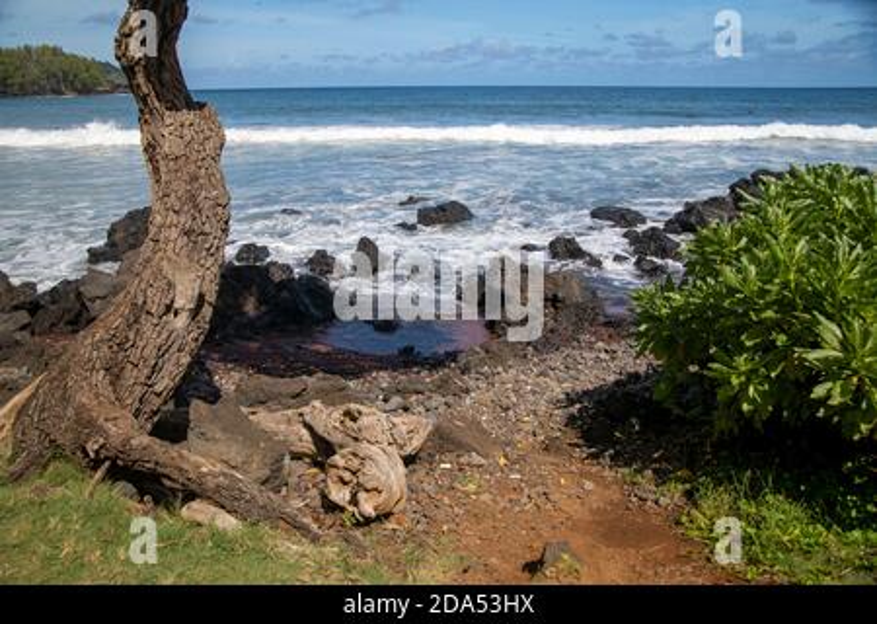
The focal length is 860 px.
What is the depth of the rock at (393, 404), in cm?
742.6
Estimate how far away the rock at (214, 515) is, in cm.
482.4
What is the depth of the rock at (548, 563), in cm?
467.6
